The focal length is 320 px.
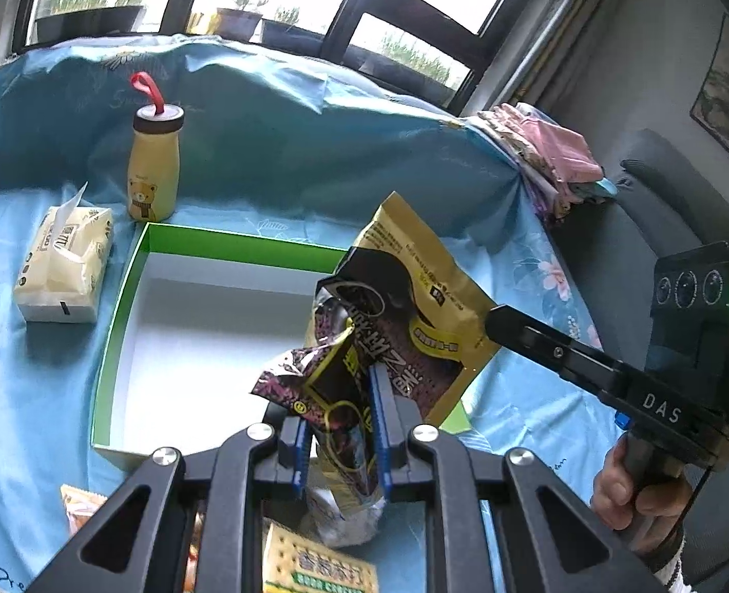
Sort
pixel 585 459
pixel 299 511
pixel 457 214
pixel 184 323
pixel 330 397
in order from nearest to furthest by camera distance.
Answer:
pixel 330 397
pixel 299 511
pixel 184 323
pixel 585 459
pixel 457 214

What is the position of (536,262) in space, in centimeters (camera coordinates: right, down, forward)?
(38.4, -7.4, 62.6)

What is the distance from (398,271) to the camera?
127 millimetres

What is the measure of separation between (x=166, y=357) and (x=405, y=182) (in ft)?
1.539

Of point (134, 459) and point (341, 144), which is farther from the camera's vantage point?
point (341, 144)

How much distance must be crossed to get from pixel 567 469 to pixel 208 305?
1.682 ft

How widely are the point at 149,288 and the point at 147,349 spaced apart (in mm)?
69

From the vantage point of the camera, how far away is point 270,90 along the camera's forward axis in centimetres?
38.1

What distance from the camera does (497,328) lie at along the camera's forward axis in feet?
0.459

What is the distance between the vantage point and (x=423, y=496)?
0.065 metres

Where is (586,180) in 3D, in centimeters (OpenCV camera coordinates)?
(60.0, -30.7, 64.7)

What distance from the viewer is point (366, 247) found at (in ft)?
0.411

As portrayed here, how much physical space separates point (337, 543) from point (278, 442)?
0.158 m

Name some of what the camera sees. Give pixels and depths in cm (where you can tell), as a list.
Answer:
- tissue pack (66,266)
- green-rimmed box (115,328): 16.7 cm
- yellow bear bottle (154,173): 27.9 cm
- cracker pack (321,574)
- blue flowered cloth (244,153): 40.3 cm
- crumpled black-and-gold snack bag (398,317): 12.7 cm

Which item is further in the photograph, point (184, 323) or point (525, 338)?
point (184, 323)

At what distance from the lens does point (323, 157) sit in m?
0.459

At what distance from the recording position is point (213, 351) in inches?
10.13

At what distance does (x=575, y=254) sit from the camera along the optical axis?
0.735 metres
